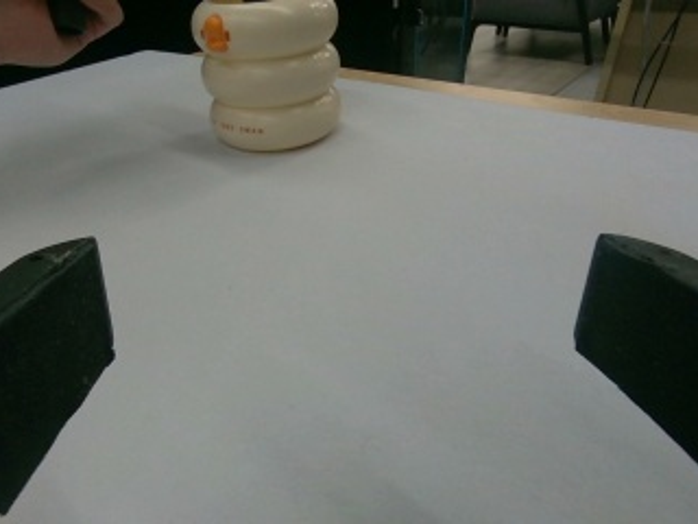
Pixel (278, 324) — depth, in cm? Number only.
20.1

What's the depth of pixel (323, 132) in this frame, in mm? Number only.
356

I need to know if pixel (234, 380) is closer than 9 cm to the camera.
no

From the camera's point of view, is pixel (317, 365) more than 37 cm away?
no

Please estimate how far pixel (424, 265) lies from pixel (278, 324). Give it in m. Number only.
0.077

